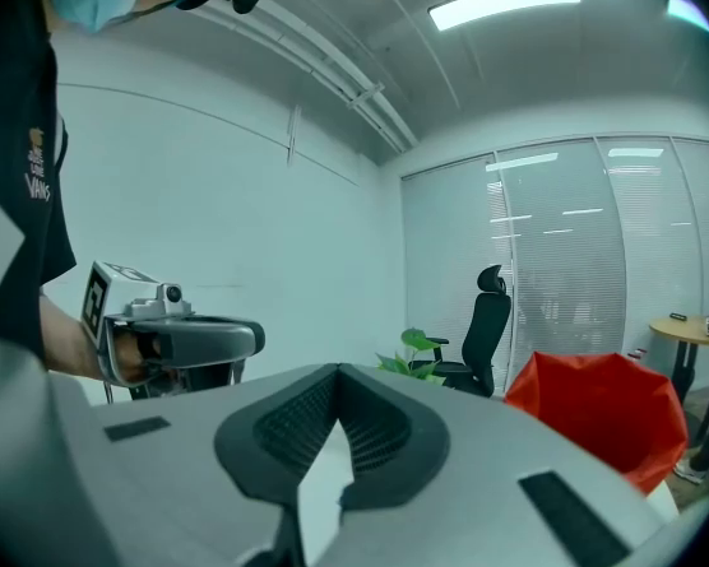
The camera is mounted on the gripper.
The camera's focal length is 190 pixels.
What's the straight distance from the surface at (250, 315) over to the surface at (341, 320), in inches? 32.0 in
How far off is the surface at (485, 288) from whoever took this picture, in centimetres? 122.2 cm
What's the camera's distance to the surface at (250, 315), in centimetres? 109.0 cm
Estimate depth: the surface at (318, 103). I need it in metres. 1.507 m
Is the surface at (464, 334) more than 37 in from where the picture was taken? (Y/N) Y
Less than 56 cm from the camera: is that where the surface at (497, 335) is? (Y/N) N
